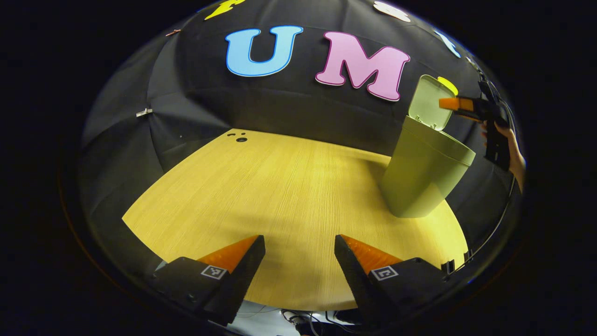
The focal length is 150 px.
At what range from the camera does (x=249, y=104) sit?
601mm

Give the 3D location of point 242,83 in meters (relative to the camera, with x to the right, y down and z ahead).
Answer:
(-0.249, -0.450, 0.518)

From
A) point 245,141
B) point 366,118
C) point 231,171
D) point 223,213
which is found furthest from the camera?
point 245,141

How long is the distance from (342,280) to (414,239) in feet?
0.860

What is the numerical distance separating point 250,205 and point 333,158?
0.409 metres

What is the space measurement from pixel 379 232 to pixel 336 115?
53.2cm

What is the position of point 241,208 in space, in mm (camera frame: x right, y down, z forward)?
(-137, 97, 331)

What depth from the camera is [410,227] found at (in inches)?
12.87

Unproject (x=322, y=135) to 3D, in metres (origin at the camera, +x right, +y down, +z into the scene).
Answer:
(0.109, -0.198, 0.676)

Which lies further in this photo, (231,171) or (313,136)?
(313,136)

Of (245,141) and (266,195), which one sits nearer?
(266,195)

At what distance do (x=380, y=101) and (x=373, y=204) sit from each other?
0.462m

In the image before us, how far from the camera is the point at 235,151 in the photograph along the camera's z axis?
557 mm

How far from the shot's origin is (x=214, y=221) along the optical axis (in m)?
0.281

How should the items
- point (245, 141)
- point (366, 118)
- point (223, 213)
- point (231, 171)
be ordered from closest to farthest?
1. point (223, 213)
2. point (231, 171)
3. point (366, 118)
4. point (245, 141)

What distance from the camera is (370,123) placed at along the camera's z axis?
0.573 meters

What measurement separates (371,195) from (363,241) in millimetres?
194

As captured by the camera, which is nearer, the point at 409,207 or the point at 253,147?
the point at 409,207

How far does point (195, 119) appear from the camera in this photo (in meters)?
0.596

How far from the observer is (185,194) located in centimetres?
32.2

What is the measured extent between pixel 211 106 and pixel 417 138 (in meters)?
0.863

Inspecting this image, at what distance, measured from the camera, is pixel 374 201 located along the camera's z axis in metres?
0.416

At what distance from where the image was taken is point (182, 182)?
358 mm
